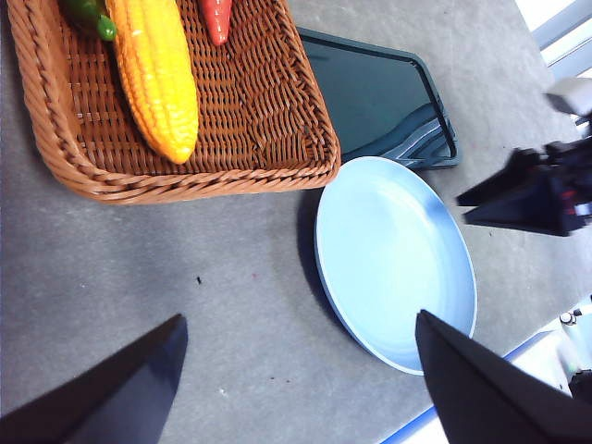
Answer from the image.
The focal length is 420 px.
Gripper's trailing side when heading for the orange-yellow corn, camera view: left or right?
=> right
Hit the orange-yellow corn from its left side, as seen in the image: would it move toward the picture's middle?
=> yes
